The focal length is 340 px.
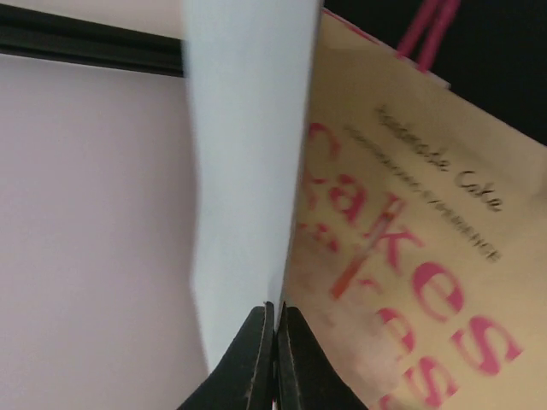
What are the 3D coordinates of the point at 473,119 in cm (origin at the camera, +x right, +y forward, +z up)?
(6.5, 10.8, 2.8)

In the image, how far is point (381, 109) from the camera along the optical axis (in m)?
0.135

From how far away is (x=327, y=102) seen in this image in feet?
0.520

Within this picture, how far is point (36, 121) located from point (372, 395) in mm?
348

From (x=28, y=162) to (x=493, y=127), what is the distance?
35.2 cm

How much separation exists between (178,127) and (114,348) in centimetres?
24.0

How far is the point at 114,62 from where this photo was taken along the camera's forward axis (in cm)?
34.2

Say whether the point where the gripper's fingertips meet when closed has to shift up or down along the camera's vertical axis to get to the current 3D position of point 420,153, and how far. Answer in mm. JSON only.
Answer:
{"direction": "up", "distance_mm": 53}

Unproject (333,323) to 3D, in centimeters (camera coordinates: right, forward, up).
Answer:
(3.1, 17.8, -6.2)

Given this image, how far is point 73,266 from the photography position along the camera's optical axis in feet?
1.028

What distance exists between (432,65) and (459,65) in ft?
0.033

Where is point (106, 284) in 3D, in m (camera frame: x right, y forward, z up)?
(-0.165, 0.327, -0.077)

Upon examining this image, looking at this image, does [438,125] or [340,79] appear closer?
[438,125]

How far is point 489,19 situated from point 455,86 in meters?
0.022

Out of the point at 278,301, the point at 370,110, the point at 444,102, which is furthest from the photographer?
the point at 370,110

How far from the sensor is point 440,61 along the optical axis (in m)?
0.122

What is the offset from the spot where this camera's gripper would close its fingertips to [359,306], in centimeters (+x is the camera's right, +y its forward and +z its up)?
(4.0, 6.5, -1.5)

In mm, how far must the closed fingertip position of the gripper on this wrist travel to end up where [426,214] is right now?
71

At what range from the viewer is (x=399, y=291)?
0.462 ft

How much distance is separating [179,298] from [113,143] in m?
0.178

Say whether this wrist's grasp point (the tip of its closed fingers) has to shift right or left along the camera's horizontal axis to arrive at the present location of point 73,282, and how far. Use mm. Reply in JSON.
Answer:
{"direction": "left", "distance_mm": 189}

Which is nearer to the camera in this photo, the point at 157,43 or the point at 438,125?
the point at 438,125

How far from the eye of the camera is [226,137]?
9.49 inches

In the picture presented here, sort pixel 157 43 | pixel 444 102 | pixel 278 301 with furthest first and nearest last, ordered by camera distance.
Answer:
pixel 157 43 > pixel 444 102 > pixel 278 301

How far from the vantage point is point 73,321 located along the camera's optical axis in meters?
0.309

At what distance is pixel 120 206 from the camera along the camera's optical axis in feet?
1.117

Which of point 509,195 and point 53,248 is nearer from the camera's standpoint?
point 509,195
